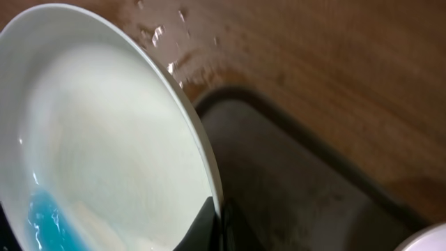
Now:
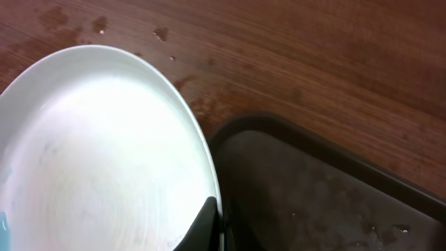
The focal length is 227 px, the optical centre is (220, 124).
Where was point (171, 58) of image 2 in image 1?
[187, 33]
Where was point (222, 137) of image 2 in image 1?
[213, 101]
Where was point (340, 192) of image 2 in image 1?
[296, 160]
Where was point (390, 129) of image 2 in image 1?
[353, 120]
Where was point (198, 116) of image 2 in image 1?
[199, 82]
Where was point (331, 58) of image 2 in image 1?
[318, 53]
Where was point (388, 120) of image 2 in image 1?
[353, 112]
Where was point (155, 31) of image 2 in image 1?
[179, 9]
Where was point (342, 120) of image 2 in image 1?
[314, 105]
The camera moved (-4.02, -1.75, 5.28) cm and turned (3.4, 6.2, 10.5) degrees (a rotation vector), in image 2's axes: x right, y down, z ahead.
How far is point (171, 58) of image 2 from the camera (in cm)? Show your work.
Same point in image 1: (187, 33)
Lens distortion: small
With the camera's turn undone = (187, 33) rotated by (-3.4, -6.2, -10.5) degrees = (147, 56)
Shift in x = 147 - 171 = -24 px
Pixels from centre = 147 - 220 = -73 px
Depth = (focal length · move right - pixels from centre · move ahead) / shift = (227 · (-4.02) - (-73) · 5.28) / (-24) = (-912.54 - (-385.44)) / (-24) = -527.1 / (-24) = 22.0 cm
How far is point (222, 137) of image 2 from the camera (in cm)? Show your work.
Same point in image 1: (213, 101)
Lens distortion: small
With the camera's turn undone = (213, 101) rotated by (-3.4, -6.2, -10.5) degrees = (186, 118)
Shift in x = 186 - 222 = -36 px
Pixels from centre = 186 - 220 = -34 px
Depth = (focal length · move right - pixels from centre · move ahead) / shift = (227 · (-4.02) - (-34) · 5.28) / (-36) = (-912.54 - (-179.52)) / (-36) = -733.02 / (-36) = 20.4 cm
